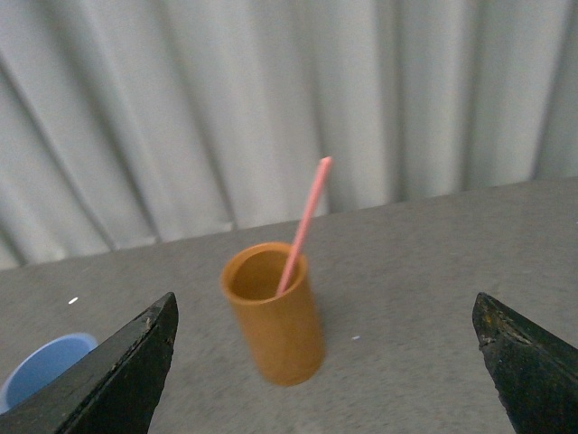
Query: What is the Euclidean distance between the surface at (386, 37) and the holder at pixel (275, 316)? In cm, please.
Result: Just about 41.9 centimeters.
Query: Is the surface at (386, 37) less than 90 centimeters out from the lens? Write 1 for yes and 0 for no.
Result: 1
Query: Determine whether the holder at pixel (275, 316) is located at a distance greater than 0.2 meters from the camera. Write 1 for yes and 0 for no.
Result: 1
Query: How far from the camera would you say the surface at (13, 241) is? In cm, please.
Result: It's roughly 66.7 centimeters from the lens.
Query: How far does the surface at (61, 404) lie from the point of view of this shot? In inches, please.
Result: Roughly 2.4 inches.
